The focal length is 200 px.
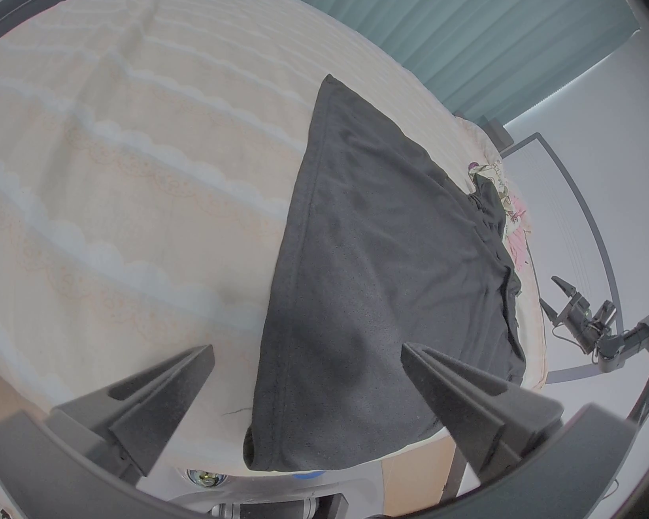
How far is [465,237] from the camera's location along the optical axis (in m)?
0.302

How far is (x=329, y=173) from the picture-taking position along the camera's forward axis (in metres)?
0.175

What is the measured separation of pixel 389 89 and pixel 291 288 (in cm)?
55.6

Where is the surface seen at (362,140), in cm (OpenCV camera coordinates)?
(4.8, -14.3, 22.3)

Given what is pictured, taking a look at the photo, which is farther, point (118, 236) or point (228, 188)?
point (228, 188)

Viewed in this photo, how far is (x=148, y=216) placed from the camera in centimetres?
9.0

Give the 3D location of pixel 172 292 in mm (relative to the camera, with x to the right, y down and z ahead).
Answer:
(-78, 18, 89)

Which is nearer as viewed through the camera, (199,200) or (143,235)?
(143,235)

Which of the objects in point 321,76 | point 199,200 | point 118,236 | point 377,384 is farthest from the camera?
point 321,76

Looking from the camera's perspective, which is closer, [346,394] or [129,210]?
[129,210]

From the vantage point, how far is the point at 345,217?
169 millimetres

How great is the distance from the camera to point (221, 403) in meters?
0.085

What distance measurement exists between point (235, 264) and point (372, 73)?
1.927 ft

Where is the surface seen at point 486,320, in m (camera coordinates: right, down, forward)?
(0.252, 0.097, 0.269)

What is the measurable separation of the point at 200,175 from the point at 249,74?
0.529 ft

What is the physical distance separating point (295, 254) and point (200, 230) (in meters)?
0.061

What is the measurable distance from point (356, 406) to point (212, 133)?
0.726ft

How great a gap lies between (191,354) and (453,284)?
27.5cm

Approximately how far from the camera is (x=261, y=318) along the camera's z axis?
0.110m

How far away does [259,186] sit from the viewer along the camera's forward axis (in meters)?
0.136

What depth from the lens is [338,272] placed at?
0.476ft

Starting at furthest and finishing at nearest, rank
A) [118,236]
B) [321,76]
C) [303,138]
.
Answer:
1. [321,76]
2. [303,138]
3. [118,236]

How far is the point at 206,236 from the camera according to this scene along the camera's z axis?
0.106m
